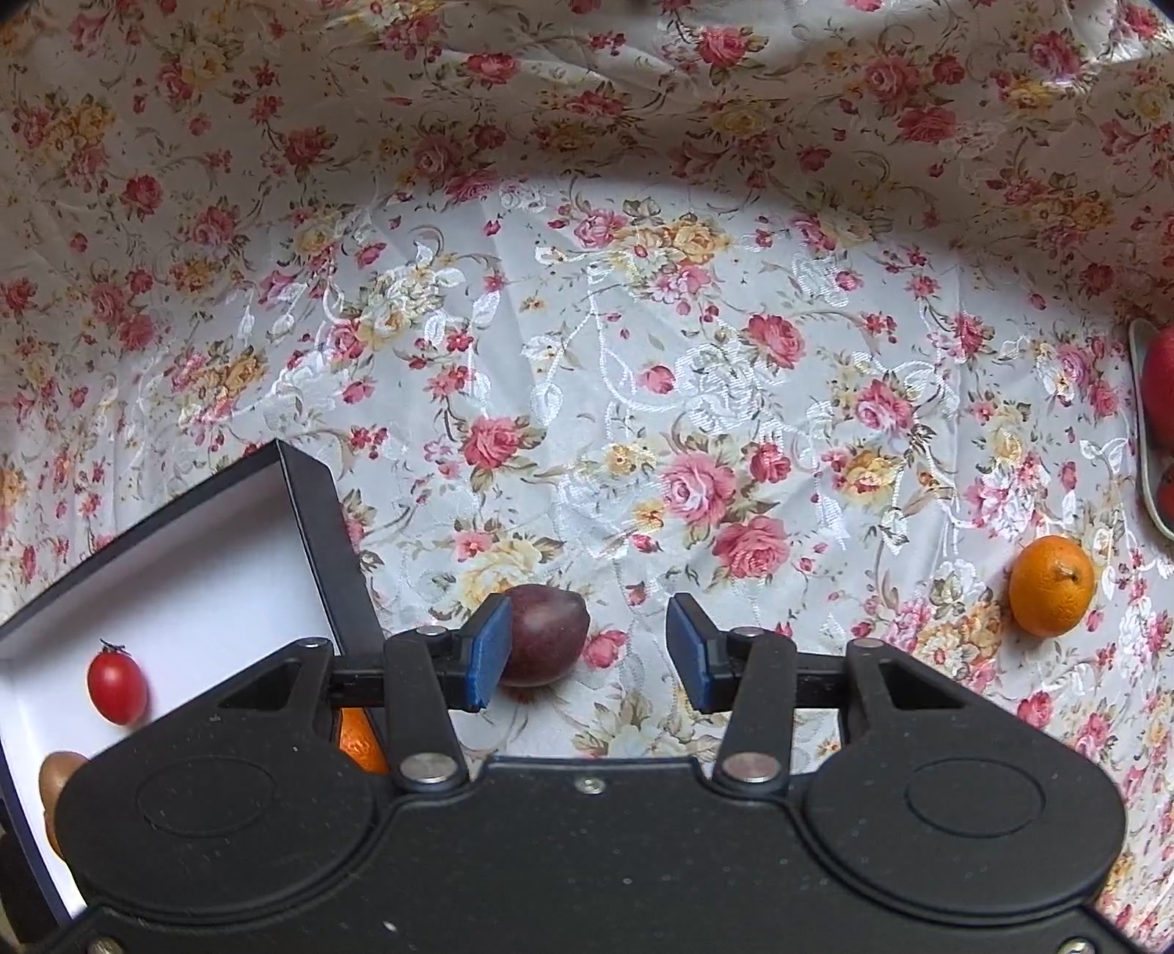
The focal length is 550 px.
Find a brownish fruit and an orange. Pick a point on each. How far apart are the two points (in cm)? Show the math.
Brownish fruit: pixel (552, 617), depth ≈ 17.0 cm
Orange: pixel (1054, 581), depth ≈ 15.4 cm
Gap across the image ≈ 19.3 cm
Depth gap = 17.0 - 15.4 = 1.6 cm
Straight-line distance = sqrt(gap across the image^2 + depth gap^2) = sqrt(19.3^2 + 1.6^2) = 19.4 cm
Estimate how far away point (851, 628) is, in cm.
18.5
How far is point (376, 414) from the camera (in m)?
0.219
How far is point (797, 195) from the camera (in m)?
0.240
